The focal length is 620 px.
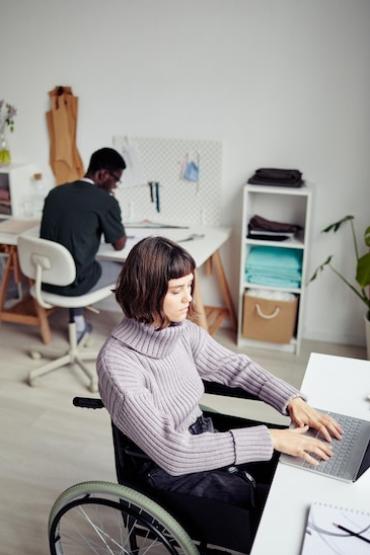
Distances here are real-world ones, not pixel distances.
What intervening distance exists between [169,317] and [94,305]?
260cm

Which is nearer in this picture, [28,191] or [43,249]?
[43,249]

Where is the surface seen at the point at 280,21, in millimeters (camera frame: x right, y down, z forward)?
(496, -1332, 3238)

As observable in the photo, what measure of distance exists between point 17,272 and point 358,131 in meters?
2.11

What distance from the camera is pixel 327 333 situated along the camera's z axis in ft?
12.1

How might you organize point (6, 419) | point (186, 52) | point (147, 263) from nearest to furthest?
point (147, 263), point (6, 419), point (186, 52)

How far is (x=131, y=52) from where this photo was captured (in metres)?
3.55

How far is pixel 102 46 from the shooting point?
11.8ft

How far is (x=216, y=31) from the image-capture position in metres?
3.36

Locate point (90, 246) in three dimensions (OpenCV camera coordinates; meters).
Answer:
(-0.46, -0.15, 3.05)

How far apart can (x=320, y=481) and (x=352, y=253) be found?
7.40ft

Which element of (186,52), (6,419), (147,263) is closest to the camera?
(147,263)

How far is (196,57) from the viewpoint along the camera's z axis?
3.44m

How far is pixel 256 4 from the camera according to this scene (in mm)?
3247

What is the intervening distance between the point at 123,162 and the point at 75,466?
153 cm

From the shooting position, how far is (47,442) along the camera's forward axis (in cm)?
272

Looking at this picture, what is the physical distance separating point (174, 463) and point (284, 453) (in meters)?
0.27

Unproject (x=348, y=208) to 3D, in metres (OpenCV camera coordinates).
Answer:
(0.90, -0.38, 3.42)

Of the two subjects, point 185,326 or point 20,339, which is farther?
point 20,339

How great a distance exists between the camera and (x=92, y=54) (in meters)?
3.63

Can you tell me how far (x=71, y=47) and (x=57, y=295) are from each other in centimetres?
156

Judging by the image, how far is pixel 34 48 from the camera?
3.75 meters

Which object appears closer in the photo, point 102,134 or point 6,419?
point 6,419
